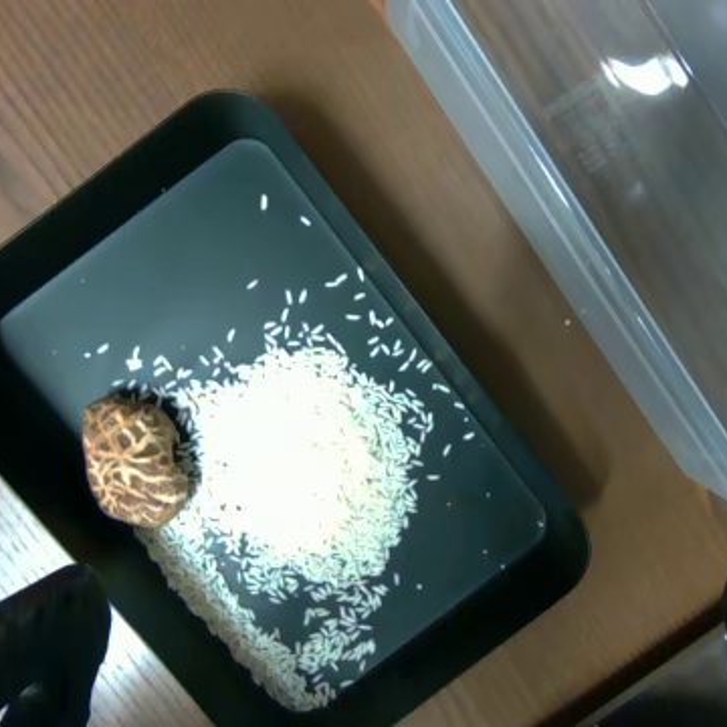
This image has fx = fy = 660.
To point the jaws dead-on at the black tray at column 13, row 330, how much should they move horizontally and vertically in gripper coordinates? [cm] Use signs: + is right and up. [-19.5, -5.0]
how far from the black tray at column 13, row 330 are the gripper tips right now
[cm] 29.5
